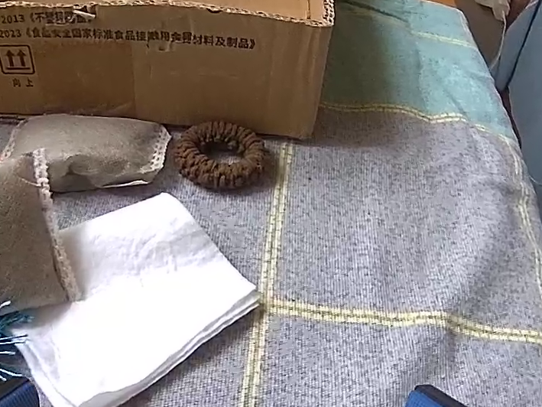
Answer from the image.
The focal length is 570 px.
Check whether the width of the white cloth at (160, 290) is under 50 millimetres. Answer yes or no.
No.

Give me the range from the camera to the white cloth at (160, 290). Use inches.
That's 9.4 inches.

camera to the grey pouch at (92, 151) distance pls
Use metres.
The grey pouch at (92, 151) sits about 0.270 metres away.

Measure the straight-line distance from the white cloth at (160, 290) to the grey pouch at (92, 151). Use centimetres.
Just about 8.1 centimetres.

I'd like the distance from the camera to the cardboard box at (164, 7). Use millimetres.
Close to 249 millimetres.

